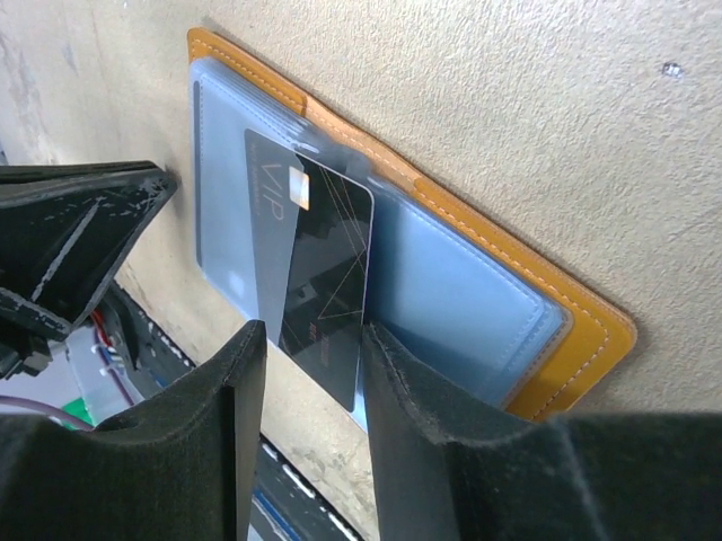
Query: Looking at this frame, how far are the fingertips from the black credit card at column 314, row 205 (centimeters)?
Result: roughly 3.8 centimetres
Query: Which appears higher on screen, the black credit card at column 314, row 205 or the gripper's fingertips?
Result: the black credit card at column 314, row 205
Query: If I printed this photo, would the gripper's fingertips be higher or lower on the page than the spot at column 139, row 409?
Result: higher
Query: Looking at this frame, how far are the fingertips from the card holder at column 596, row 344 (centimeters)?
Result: roughly 7.7 centimetres
